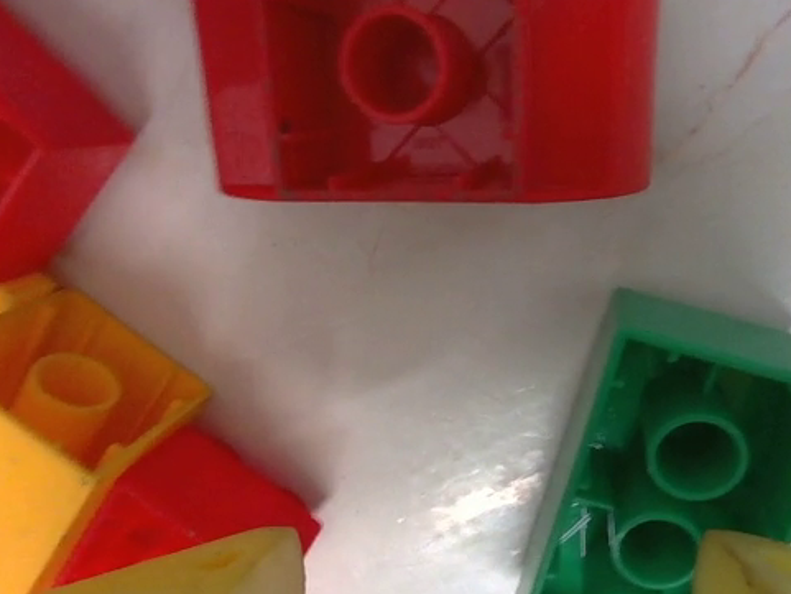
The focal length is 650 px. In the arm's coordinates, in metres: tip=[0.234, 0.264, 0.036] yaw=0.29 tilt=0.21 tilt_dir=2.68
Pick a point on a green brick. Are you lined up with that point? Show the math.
Green brick: at (676, 504)
Spot straight below the gripper: (520, 477)
Error right in the picture ≈ 0.025 m
Error up in the picture ≈ 0.009 m, ignoring height (the point only appears below the landing spot because of the viewpoint)
Picture right, in the arm's axes = (cos(yaw), sin(yaw)) = (cos(0.29), sin(0.29)) = (0.958, 0.286)
Picture up, in the arm's axes = (-sin(yaw), cos(yaw)) = (-0.286, 0.958)
Move = error right * picture right + error up * picture up = 0.025 * (0.958, 0.286) + 0.009 * (-0.286, 0.958) = (0.021, 0.016) m
Goal = tip + move = (0.234, 0.264) + (0.021, 0.016) = (0.255, 0.280) m
Distance to move = sqrt(0.021^2 + 0.016^2) = 0.026 m
Lined up (within 0.02 m)? 0.026 >= 0.02, so no
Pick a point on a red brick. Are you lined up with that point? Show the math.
Red brick: at (421, 60)
Spot straight below the gripper: (520, 477)
Error right in the picture ≈ -0.013 m
Error up in the picture ≈ 0.069 m
Picture right, in the arm's axes = (cos(yaw), sin(yaw)) = (cos(0.29), sin(0.29)) = (0.958, 0.286)
Picture up, in the arm's axes = (-sin(yaw), cos(yaw)) = (-0.286, 0.958)
Move = error right * picture right + error up * picture up = -0.013 * (0.958, 0.286) + 0.069 * (-0.286, 0.958) = (-0.032, 0.062) m
Goal = tip + move = (0.234, 0.264) + (-0.032, 0.062) = (0.202, 0.326) m
Distance to move = sqrt((-0.032)^2 + 0.062^2) = 0.070 m
Lined up (within 0.02 m)? 0.070 >= 0.02, so no
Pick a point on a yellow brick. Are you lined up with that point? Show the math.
Yellow brick: at (43, 430)
Spot straight below the gripper: (520, 477)
Error right in the picture ≈ -0.069 m
Error up in the picture ≈ 0.017 m
Picture right, in the arm's axes = (cos(yaw), sin(yaw)) = (cos(0.29), sin(0.29)) = (0.958, 0.286)
Picture up, in the arm's axes = (-sin(yaw), cos(yaw)) = (-0.286, 0.958)
Move = error right * picture right + error up * picture up = -0.069 * (0.958, 0.286) + 0.017 * (-0.286, 0.958) = (-0.071, -0.003) m
Goal = tip + move = (0.234, 0.264) + (-0.071, -0.003) = (0.163, 0.261) m
Distance to move = sqrt((-0.071)^2 + (-0.003)^2) = 0.071 m
Lined up (within 0.02 m)? 0.071 >= 0.02, so no
